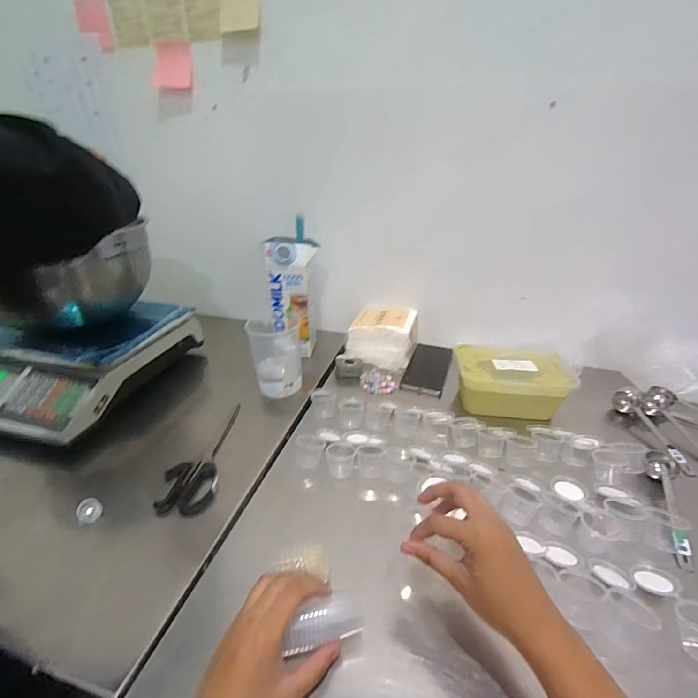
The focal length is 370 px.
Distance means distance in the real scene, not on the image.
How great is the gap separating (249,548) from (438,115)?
2.475 feet

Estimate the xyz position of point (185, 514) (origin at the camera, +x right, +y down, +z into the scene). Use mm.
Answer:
(-192, 194, 430)

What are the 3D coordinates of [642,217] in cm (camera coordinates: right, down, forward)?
(49.4, -22.1, 62.0)

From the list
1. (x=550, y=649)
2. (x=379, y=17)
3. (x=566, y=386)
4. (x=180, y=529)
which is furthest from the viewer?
(x=379, y=17)

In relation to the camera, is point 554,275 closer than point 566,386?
No

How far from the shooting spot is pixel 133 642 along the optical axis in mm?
371

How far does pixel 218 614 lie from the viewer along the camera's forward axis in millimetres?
364

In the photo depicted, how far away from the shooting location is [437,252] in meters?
0.77

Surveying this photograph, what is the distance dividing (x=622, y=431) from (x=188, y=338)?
784 millimetres

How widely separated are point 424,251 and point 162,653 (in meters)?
0.74

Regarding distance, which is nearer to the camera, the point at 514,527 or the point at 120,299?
the point at 514,527

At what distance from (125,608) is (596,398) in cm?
72.7

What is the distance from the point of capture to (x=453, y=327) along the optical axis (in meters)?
0.79

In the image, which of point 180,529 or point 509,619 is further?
point 180,529

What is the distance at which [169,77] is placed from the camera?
0.71 m

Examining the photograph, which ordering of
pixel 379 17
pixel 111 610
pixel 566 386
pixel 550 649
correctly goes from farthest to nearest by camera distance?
pixel 379 17 → pixel 566 386 → pixel 111 610 → pixel 550 649

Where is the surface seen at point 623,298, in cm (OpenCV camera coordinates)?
(49.8, -9.2, 66.7)

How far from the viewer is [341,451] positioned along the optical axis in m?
0.50

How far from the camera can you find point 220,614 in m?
0.37

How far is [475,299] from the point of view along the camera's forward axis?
766mm

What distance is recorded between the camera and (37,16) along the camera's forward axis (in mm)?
705

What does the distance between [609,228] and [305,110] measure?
1.952 ft

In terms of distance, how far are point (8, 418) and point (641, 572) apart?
2.626 ft
